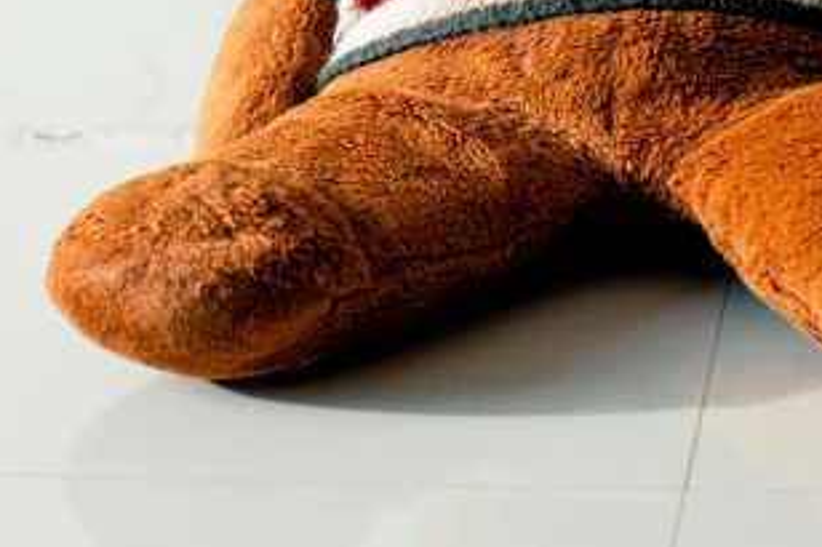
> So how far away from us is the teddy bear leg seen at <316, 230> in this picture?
Close to 84.7 cm.
